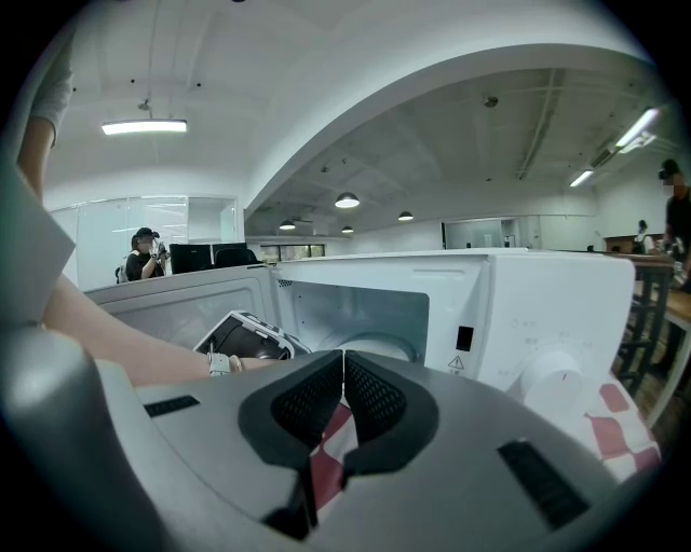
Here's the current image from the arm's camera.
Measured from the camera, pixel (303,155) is 1484 millimetres away.
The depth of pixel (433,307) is 130 millimetres.
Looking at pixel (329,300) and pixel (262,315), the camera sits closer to pixel (262,315).
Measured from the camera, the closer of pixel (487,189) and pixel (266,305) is pixel (266,305).
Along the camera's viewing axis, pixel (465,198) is 4645 millimetres out.
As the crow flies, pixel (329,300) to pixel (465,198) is 6523 millimetres.
